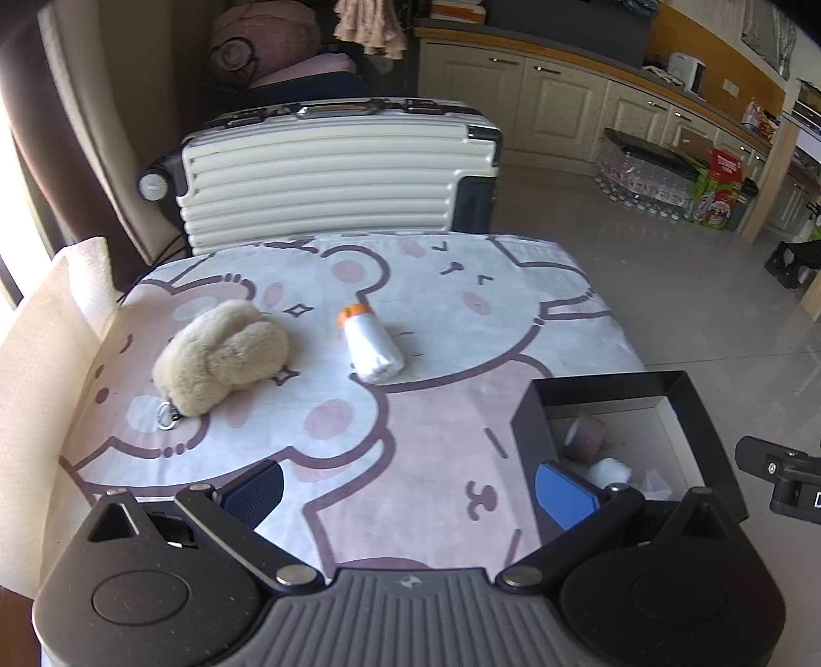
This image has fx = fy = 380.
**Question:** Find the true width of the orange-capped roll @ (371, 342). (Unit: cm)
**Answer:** My estimate is 4.3 cm.

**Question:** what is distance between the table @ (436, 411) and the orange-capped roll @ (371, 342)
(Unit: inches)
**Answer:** 3.6 in or so.

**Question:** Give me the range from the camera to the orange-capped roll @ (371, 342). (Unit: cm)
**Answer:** The orange-capped roll @ (371, 342) sits about 37.1 cm away.

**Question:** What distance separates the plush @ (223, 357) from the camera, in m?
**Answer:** Roughly 0.326 m.

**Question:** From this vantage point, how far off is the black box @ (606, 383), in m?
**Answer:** Estimated at 0.330 m.

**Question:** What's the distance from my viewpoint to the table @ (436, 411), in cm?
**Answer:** Somewhere near 36.8 cm.

